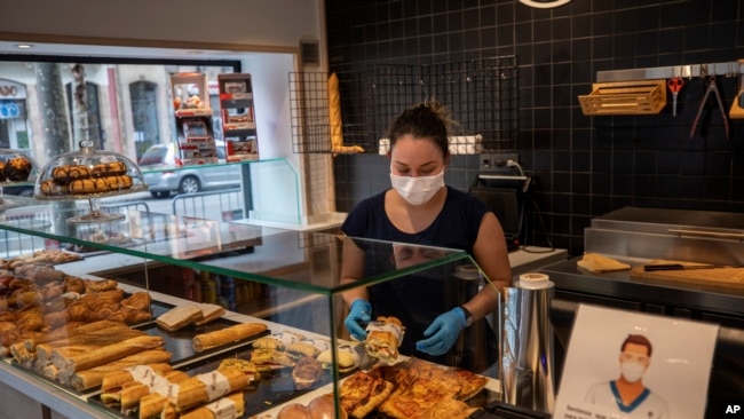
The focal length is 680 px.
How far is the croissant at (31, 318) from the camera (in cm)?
198.7
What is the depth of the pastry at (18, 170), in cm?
259.8
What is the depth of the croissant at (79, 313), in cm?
195.0
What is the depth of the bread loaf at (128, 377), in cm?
156.0
